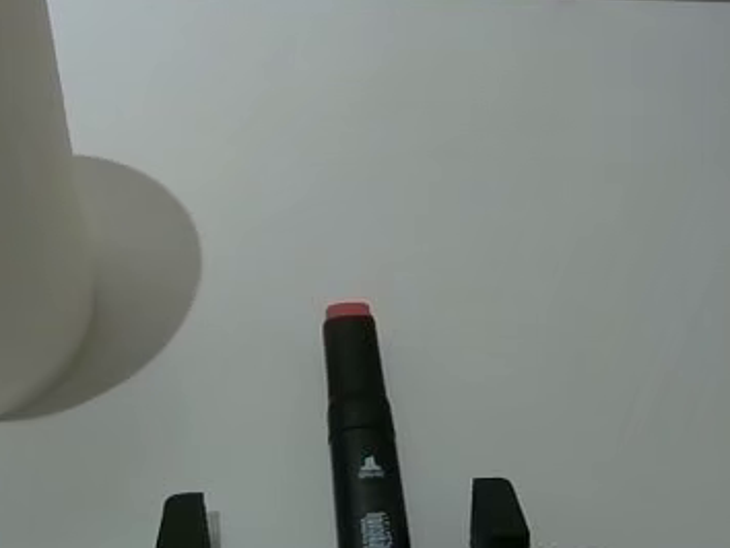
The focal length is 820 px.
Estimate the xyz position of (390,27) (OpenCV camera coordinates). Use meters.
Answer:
(0.009, -0.086, 0.284)

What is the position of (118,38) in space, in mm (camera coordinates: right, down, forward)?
(-84, -81, 274)

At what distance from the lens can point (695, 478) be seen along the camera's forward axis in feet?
0.602

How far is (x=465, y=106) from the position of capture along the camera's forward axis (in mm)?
258

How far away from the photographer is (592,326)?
20.7cm

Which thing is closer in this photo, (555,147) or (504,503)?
(504,503)

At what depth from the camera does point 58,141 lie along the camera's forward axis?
0.154m

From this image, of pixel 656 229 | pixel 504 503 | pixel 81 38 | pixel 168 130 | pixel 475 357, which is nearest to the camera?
pixel 504 503

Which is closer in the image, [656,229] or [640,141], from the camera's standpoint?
[656,229]

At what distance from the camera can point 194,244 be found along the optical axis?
0.220 m

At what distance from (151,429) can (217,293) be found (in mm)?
41

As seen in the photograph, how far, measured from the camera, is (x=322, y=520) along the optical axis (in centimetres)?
17.3

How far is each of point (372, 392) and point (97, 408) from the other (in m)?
0.065

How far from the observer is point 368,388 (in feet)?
0.581

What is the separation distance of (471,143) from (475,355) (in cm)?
7.6

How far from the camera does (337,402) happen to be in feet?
0.580

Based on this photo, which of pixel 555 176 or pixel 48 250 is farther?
pixel 555 176

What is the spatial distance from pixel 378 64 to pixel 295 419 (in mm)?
134

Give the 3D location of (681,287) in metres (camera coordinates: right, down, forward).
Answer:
(0.082, 0.004, 0.216)

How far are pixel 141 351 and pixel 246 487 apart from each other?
0.045 m

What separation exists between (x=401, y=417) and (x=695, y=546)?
0.223 ft

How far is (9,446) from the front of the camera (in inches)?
7.09

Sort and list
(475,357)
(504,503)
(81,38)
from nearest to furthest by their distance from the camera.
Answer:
1. (504,503)
2. (475,357)
3. (81,38)
